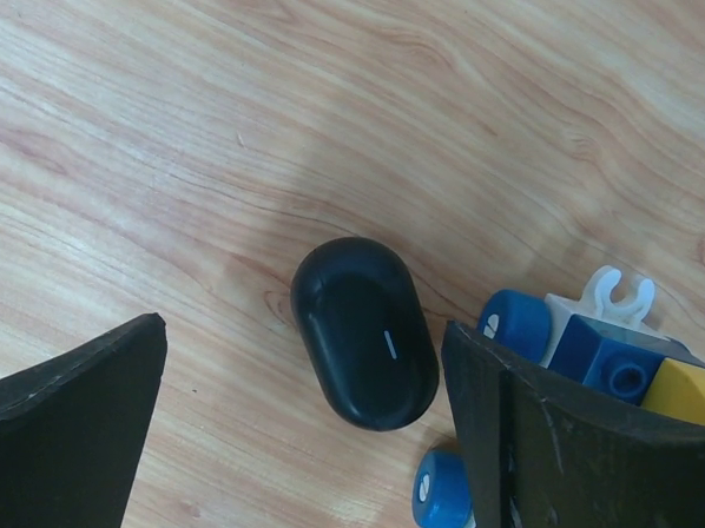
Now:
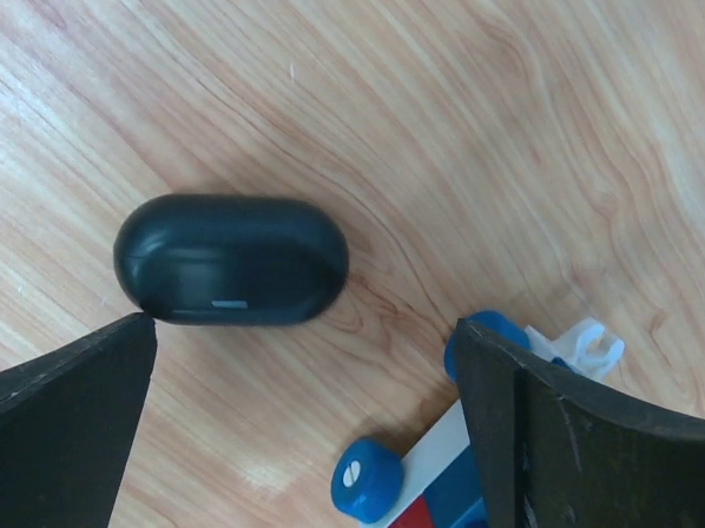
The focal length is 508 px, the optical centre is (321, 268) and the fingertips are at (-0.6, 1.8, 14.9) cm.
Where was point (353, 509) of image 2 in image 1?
[433, 523]
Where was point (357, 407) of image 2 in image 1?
[415, 421]
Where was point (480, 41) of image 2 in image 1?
[392, 53]
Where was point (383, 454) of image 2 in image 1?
[446, 461]
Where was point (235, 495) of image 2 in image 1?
out of view
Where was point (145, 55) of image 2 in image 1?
[127, 171]
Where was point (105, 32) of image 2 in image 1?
[94, 165]
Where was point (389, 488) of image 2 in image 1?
[461, 495]
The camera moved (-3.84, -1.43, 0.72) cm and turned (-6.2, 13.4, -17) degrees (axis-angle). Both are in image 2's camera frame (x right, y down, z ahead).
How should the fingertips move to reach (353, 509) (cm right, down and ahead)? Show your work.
In image 1: (433, 523)
Lens distortion: small
Without the rotation = (433, 523) rotated by (6.2, -13.4, 17) degrees = (245, 460)
Disparity in x = 245 - 353 = -108 px
Pixels from centre = 245 - 321 = -76 px
Depth = (focal length * move right - pixels from centre * move ahead) / disparity = (508 * (-3.84) - (-76) * 0.72) / (-108) = (-1950.72 - (-54.72)) / (-108) = -1896 / (-108) = 17.6 cm
Right of the camera = (x - centre x) * depth / focal length = (353 - 321) * 17.6 / 508 = 1.1 cm
Down from the camera = (y - centre y) * depth / focal length = (509 - 268) * 17.6 / 508 = 8.3 cm
From the fingertips = (right, down, depth) - fingertips = (1.1, 8.3, 17.6) - (-0.6, 1.8, 14.9) = (1.7, 6.5, 2.7) cm
Between the fingers? no
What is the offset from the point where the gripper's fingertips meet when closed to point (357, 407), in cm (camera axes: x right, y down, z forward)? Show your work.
In image 1: (415, 421)
Lens distortion: small
Without the rotation = (415, 421) rotated by (6.2, -13.4, 17) degrees = (257, 365)
Disparity in x = 257 - 357 = -100 px
Pixels from centre = 257 - 321 = -64 px
Depth = (focal length * move right - pixels from centre * move ahead) / disparity = (508 * (-3.84) - (-64) * 0.72) / (-100) = (-1950.72 - (-46.08)) / (-100) = -1904.64 / (-100) = 19.0 cm
Right of the camera = (x - centre x) * depth / focal length = (357 - 321) * 19.0 / 508 = 1.3 cm
Down from the camera = (y - centre y) * depth / focal length = (407 - 268) * 19.0 / 508 = 5.2 cm
From the fingertips = (right, down, depth) - fingertips = (1.3, 5.2, 19.0) - (-0.6, 1.8, 14.9) = (1.9, 3.4, 4.1) cm
Between the fingers? no
